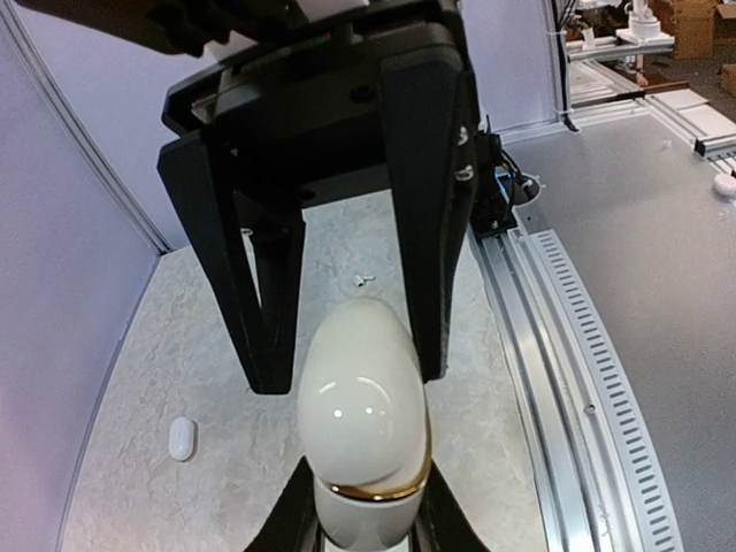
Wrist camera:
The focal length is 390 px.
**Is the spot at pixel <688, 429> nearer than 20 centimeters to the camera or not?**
no

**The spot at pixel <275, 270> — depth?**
The depth is 13.8 centimeters.

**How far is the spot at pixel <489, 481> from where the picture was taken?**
About 33.8 centimeters.

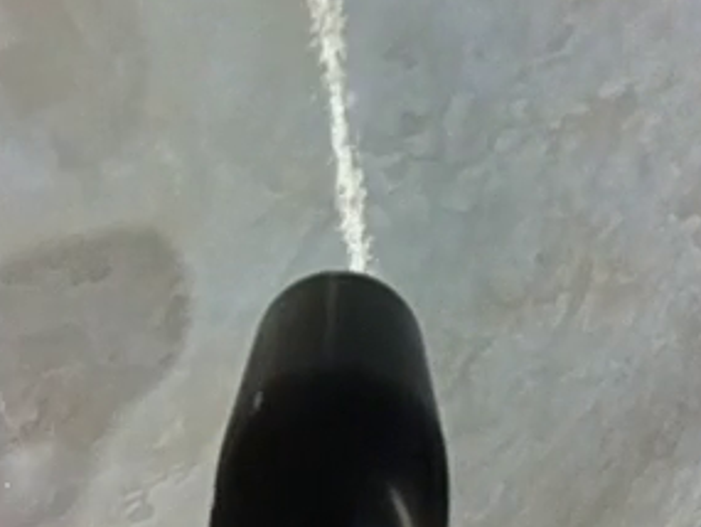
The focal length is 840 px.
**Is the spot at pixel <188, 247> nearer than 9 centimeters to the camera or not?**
no

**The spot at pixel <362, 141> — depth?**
The depth is 20.5 centimeters.

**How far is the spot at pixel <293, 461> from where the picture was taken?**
About 7.8 centimeters.

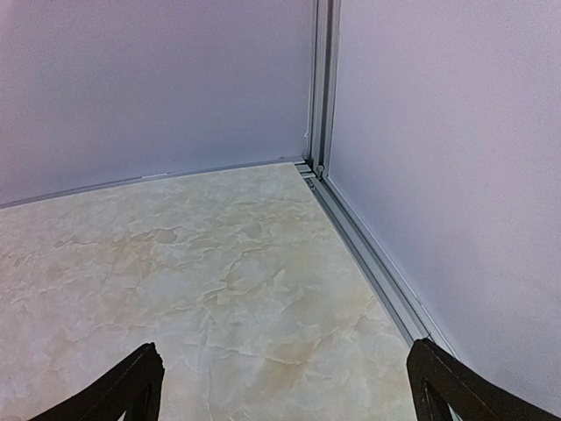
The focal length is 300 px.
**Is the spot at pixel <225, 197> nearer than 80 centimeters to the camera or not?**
yes

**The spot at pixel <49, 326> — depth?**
The depth is 20.1 centimeters.

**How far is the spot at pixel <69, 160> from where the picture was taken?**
About 38.8 centimeters.

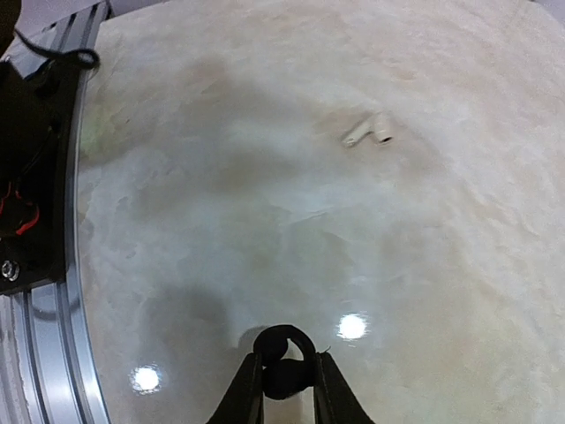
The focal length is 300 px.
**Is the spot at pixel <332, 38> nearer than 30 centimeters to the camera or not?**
yes

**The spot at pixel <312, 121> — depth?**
The depth is 17.5 centimeters.

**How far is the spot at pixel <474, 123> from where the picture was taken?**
About 18.2 centimeters.

